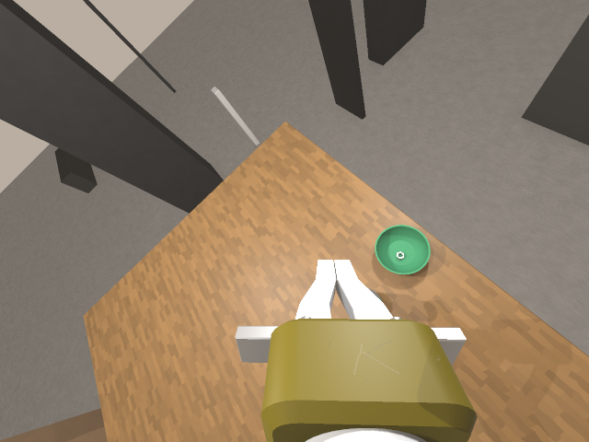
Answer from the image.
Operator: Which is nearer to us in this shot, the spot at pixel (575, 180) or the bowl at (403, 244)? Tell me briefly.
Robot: The bowl at (403, 244) is closest.
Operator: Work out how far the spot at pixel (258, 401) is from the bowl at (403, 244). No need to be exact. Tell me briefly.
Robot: I get 0.4 m.
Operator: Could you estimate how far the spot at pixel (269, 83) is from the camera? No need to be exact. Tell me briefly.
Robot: I'd say 2.2 m.
